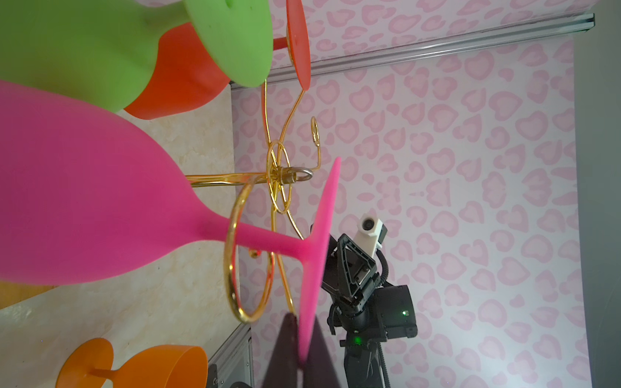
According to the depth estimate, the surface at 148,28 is 12.5 cm from the camera.
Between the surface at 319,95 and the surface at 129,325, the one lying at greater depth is the surface at 319,95.
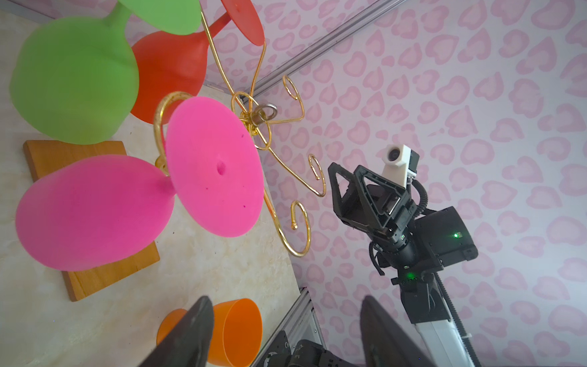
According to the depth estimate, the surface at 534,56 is 56.5 cm from the camera.
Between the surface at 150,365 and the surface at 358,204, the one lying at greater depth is the surface at 358,204.
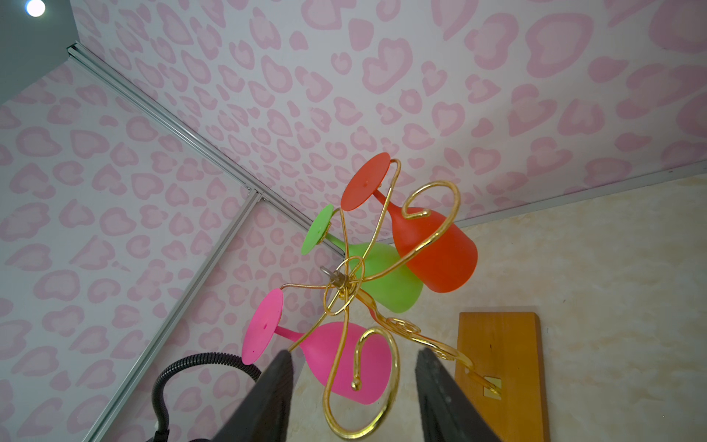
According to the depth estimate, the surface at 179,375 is 66.4 cm from the camera.
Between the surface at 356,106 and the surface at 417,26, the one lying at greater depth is the surface at 356,106.
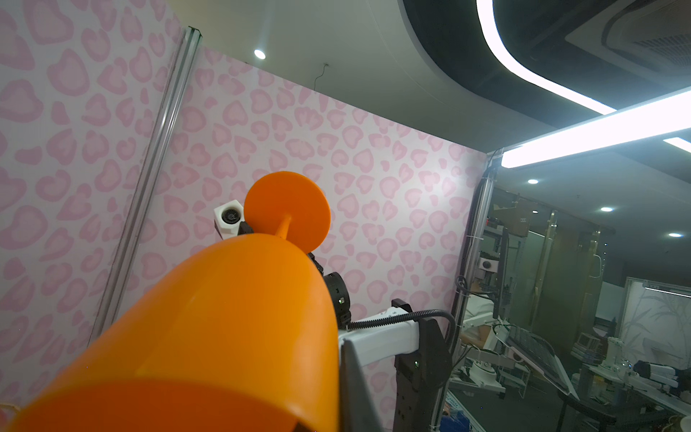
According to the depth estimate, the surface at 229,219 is 29.5 cm from the camera.
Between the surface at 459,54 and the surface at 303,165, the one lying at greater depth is the surface at 459,54.
